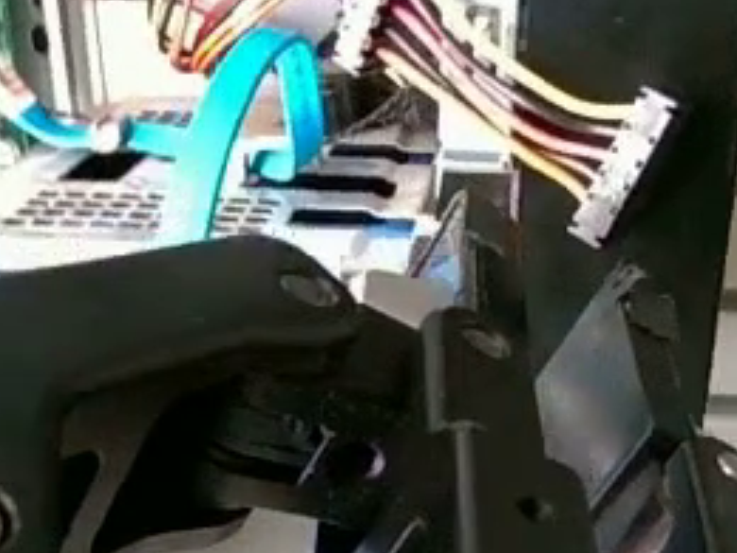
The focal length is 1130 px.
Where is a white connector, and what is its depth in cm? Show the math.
Pixel: (633, 143)
Edge pixels: (584, 238), (662, 93)
Size in pixels = √((662 − 584)² + (238 − 93)²) = 165 px
Real size ≈ 2.4 cm
Depth = focal length × real size ÷ size in pixels = 1130 × 2.4 ÷ 165 = 16.4 cm
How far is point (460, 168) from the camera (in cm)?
19.2
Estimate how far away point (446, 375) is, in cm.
11.3
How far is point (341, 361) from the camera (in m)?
0.12
